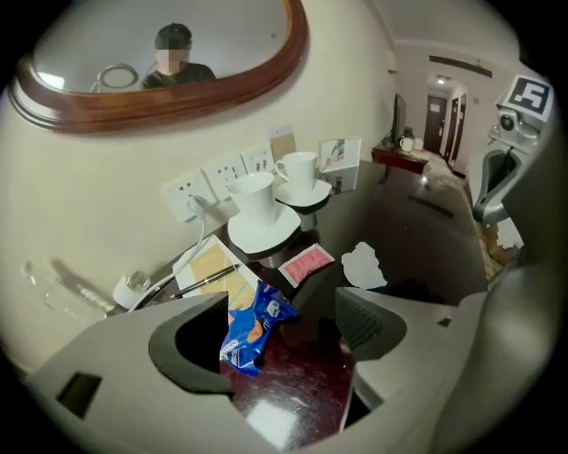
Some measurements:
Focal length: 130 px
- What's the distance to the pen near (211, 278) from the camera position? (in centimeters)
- 19.7 cm
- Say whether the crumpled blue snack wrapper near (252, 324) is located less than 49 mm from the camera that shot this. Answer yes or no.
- No
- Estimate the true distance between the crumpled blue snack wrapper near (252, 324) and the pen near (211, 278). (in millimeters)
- 113 mm
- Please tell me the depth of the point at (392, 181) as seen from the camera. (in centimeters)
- 34.7 cm
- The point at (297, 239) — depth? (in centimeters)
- 24.0 cm
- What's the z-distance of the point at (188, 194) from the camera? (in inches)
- 9.5 in
